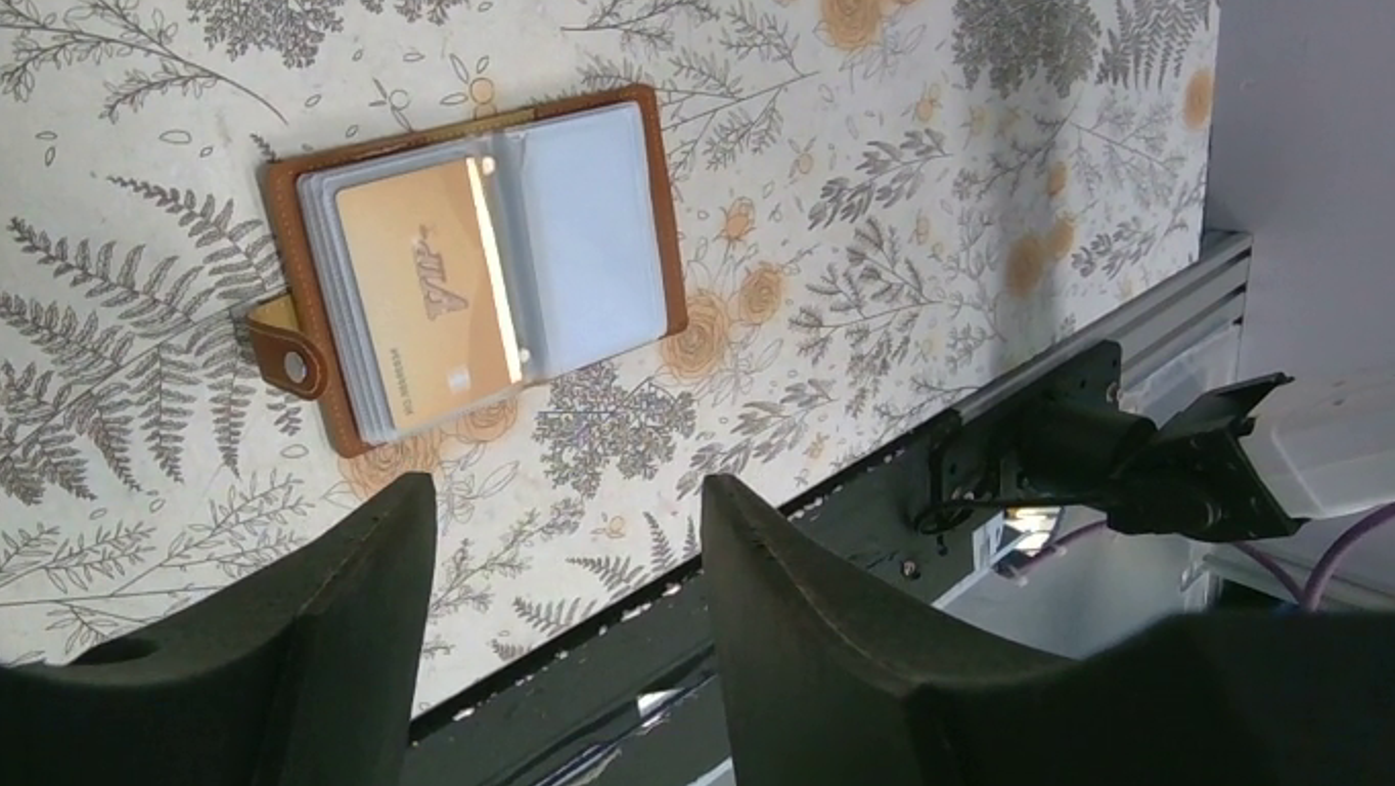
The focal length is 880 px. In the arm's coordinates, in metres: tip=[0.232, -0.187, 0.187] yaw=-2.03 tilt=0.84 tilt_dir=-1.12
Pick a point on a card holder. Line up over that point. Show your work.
Card holder: at (571, 185)
Where the gripper would land: (313, 337)
Gap right in the image ~ 0.108 m
Gap up in the image ~ 0.041 m
Image right, in the arm's axes = (cos(yaw), sin(yaw)) = (cos(-2.03), sin(-2.03)) = (-0.443, -0.896)
Image up, in the arm's axes = (-sin(yaw), cos(yaw)) = (0.896, -0.443)
Move = gap right * image right + gap up * image up = 0.108 * (-0.443, -0.896) + 0.041 * (0.896, -0.443) = (-0.011, -0.115) m
Target = tip + move = (0.232, -0.187) + (-0.011, -0.115) = (0.221, -0.302) m
Length of the move = sqrt((-0.011)**2 + (-0.115)**2) = 0.116 m
Lined up already (within 0.02 m)? 0.116 >= 0.02, so no
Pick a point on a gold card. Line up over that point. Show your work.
Gold card: at (416, 220)
Where the gripper would land: (313, 337)
Gap right in the image ~ 0.044 m
Gap up in the image ~ 0.032 m
Image right, in the arm's axes = (cos(yaw), sin(yaw)) = (cos(-2.03), sin(-2.03)) = (-0.443, -0.896)
Image up, in the arm's axes = (-sin(yaw), cos(yaw)) = (0.896, -0.443)
Move = gap right * image right + gap up * image up = 0.044 * (-0.443, -0.896) + 0.032 * (0.896, -0.443) = (0.009, -0.054) m
Target = tip + move = (0.232, -0.187) + (0.009, -0.054) = (0.241, -0.241) m
Length of the move = sqrt(0.009**2 + (-0.054)**2) = 0.055 m
Lined up already (within 0.02 m)? 0.055 >= 0.02, so no
